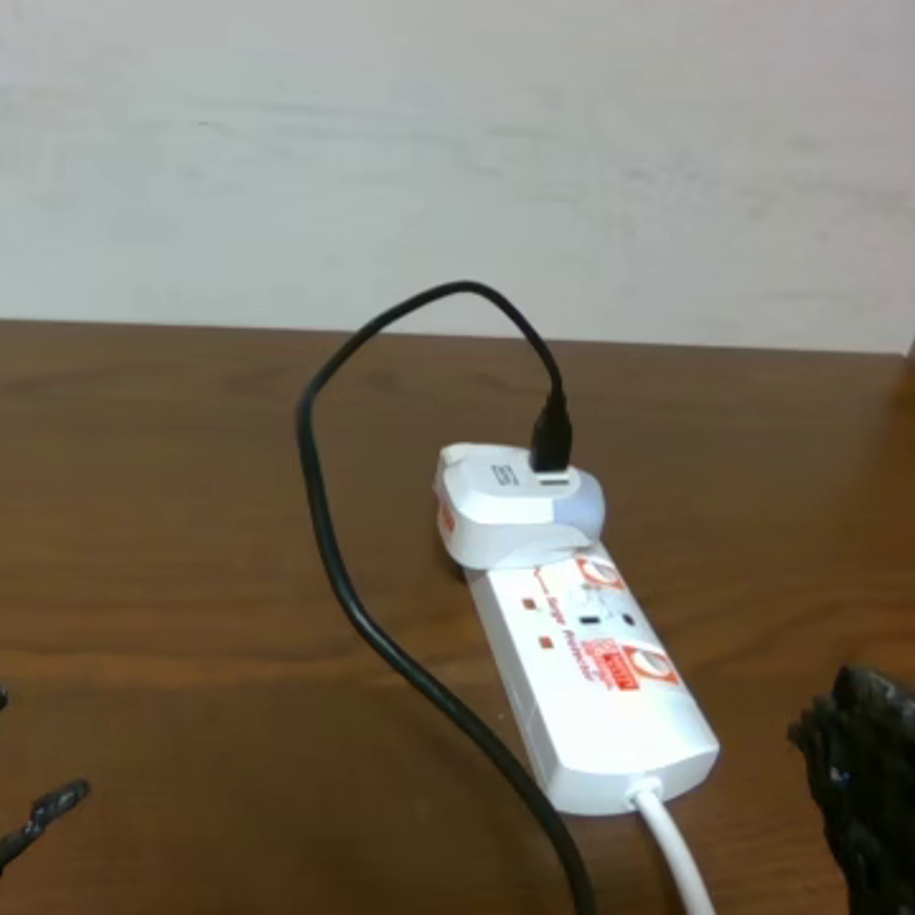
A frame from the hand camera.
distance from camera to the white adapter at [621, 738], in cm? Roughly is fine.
Maybe 28 centimeters.
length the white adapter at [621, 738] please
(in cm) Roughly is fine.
Somewhere around 16 centimeters.
